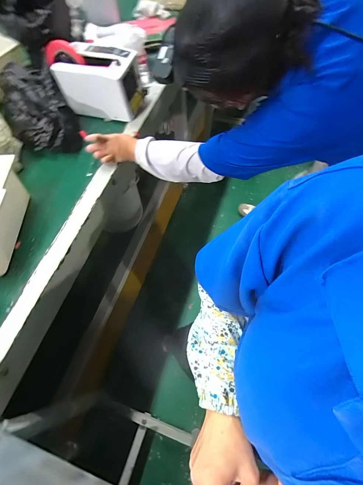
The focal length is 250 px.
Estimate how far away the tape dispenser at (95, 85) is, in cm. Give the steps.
Edge pixels: (54, 79), (140, 79)
Actual size ≈ 26.4 cm
Size in the image = 140 − 54 = 86 px
Distance from the camera = focal length × actual size ÷ size in the image = 250 × 26.4 ÷ 86 = 76.7 cm
